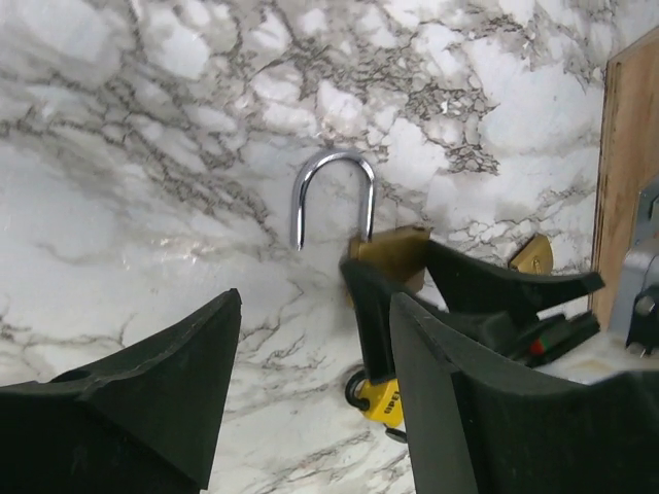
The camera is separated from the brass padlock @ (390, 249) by twenty-eight centimetres.
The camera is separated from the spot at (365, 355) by twenty-five centimetres.
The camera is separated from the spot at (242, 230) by twenty-three centimetres.
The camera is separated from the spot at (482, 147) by thirty-one centimetres.
